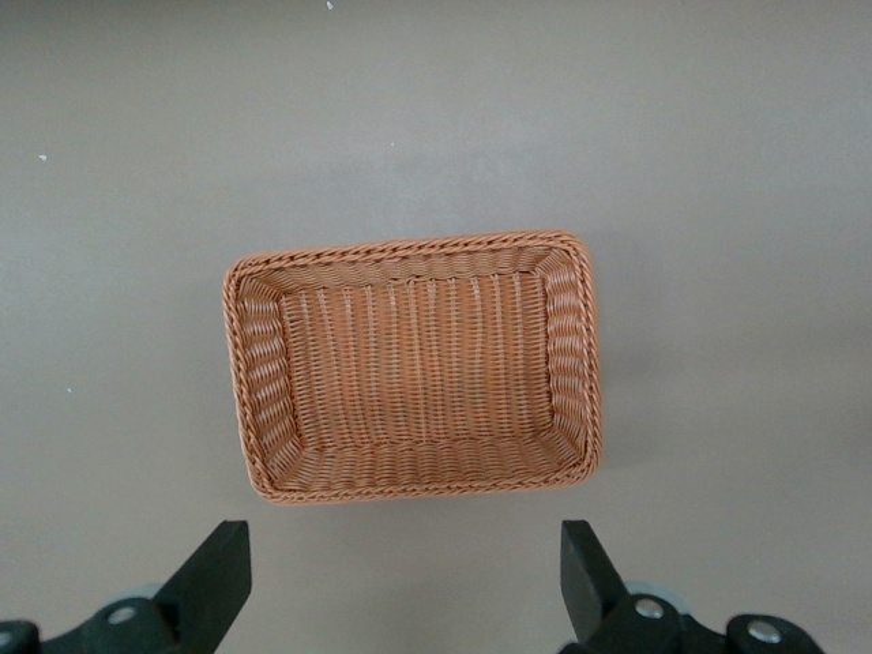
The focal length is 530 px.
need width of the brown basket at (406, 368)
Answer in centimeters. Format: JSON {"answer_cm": 24.0}
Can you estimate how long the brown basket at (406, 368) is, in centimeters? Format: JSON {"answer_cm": 33.9}
